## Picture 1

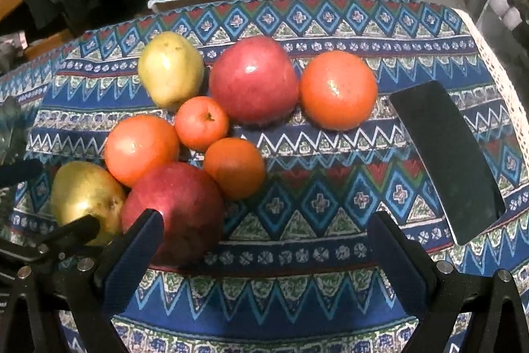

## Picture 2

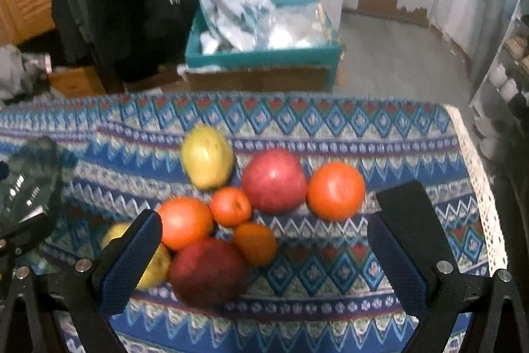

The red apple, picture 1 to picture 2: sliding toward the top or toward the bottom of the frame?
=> Toward the bottom.
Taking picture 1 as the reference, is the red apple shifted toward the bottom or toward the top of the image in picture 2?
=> Toward the bottom.
